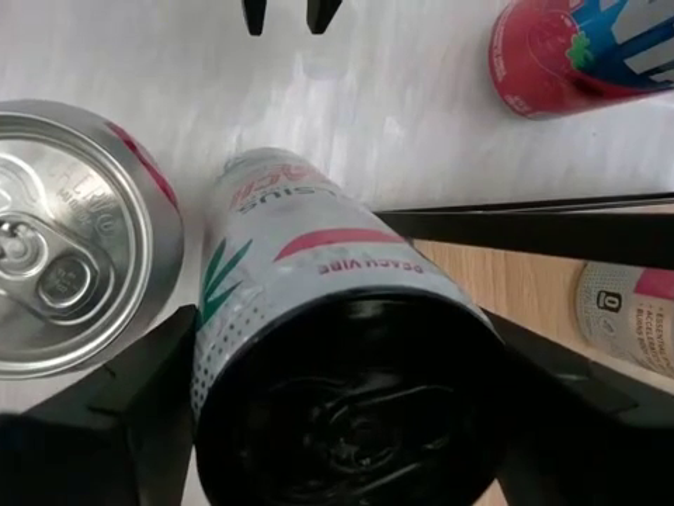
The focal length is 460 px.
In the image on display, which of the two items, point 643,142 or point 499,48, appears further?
point 643,142

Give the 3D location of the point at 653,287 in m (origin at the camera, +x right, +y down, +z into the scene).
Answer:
(0.128, 0.014, 0.198)

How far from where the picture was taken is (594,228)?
10.6cm

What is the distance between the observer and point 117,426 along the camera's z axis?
0.189 feet

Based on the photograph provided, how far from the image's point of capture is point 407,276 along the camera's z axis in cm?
7.6

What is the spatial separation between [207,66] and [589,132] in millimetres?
217

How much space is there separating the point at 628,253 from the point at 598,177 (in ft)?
0.699

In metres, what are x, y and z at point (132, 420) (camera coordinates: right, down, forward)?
(-0.029, 0.024, 0.062)

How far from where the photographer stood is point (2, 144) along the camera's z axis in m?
0.084

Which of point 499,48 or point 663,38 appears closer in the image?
point 663,38

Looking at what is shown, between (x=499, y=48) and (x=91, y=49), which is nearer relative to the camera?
(x=91, y=49)

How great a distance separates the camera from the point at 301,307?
0.069m

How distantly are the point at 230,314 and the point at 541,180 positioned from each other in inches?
9.54

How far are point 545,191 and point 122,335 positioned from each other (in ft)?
0.811

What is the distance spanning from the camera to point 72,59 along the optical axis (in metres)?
0.191

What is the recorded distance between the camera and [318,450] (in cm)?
7.5

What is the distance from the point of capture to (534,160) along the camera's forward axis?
0.269 metres
